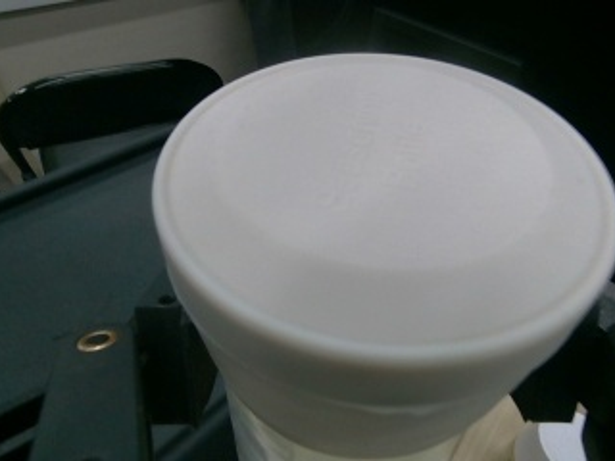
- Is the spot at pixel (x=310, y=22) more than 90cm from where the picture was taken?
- Yes
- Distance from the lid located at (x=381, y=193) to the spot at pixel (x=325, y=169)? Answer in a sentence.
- The actual distance between the spot at pixel (x=325, y=169) and the lid located at (x=381, y=193) is close to 1.0cm.
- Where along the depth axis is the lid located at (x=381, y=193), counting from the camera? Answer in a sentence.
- The distance between the camera and the lid located at (x=381, y=193) comes out to 6.3cm.
